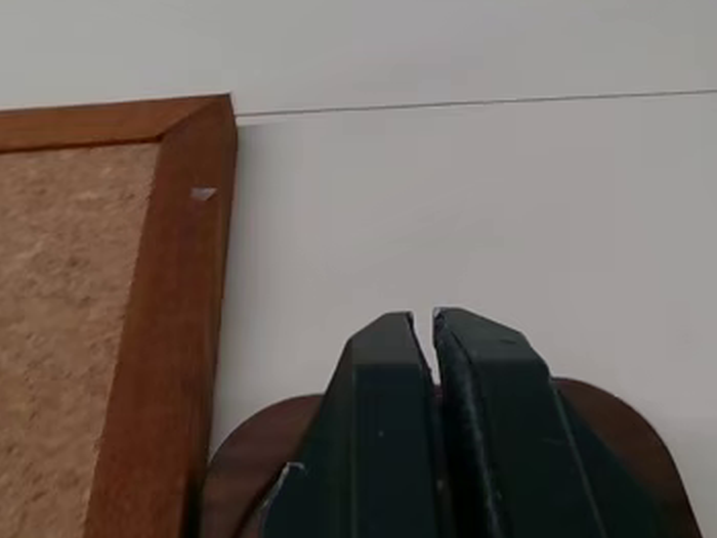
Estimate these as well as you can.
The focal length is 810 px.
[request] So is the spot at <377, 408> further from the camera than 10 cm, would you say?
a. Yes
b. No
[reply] b
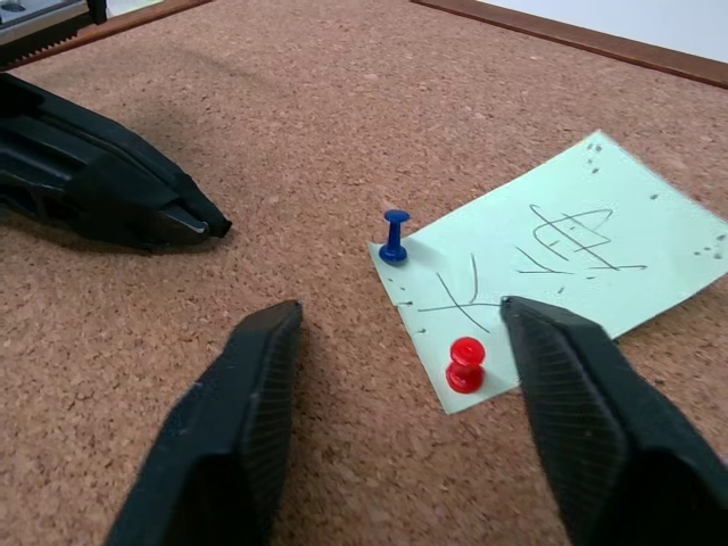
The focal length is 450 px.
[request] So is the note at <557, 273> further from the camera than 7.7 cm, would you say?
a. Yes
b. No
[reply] a
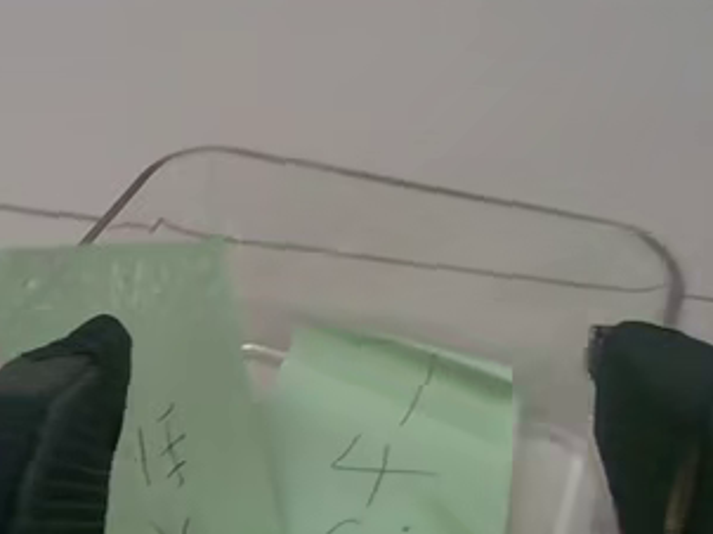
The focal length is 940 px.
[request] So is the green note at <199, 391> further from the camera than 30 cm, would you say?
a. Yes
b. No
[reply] b
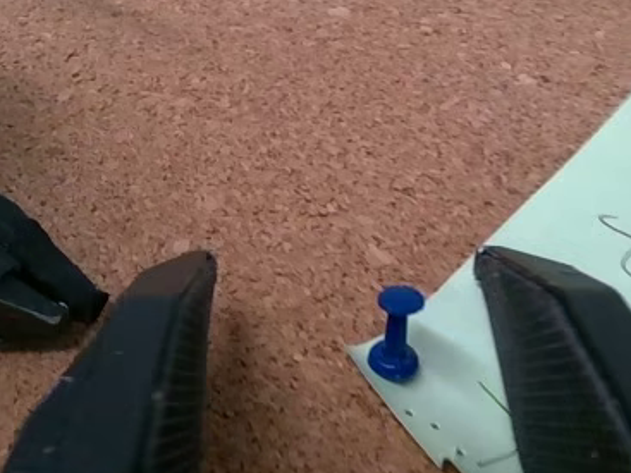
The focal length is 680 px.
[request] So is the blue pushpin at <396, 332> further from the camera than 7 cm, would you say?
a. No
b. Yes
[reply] b
